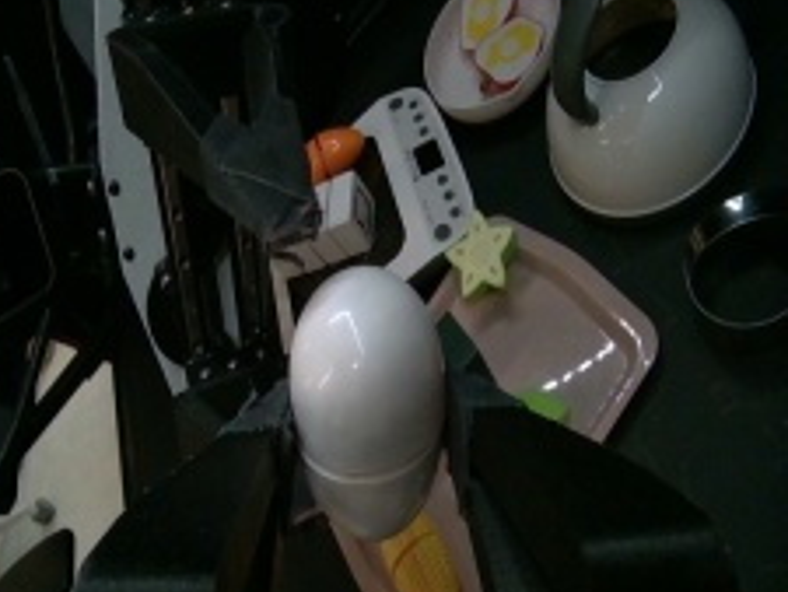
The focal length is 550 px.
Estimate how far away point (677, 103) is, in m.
0.310
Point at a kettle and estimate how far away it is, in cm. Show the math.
Position in the image: (653, 92)
Opposite edges: (555, 52), (747, 52)
Apparent span = 747 − 555 = 192 px
Actual span ≈ 11.5 cm
Distance from the camera = focal length × actual span ÷ apparent span = 550 × 11.5 ÷ 192 = 32.9 cm
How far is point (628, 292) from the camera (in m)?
0.344
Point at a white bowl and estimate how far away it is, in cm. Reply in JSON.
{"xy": [453, 75], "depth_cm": 46.4}
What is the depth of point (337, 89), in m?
0.588
